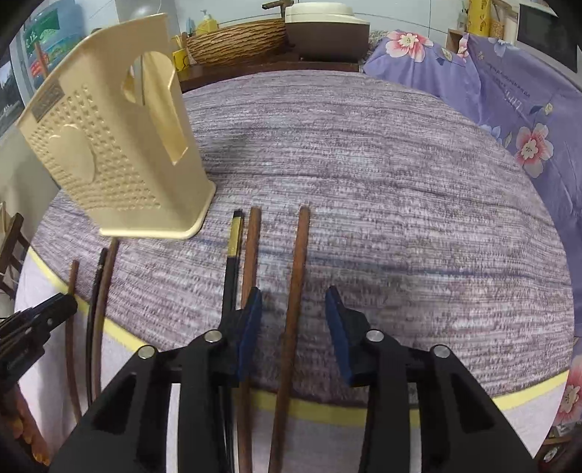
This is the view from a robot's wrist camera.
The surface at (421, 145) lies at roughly 20.8 centimeters from the camera.
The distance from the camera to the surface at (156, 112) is 10.3 centimeters.
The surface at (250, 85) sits 36.9 centimeters from the camera.
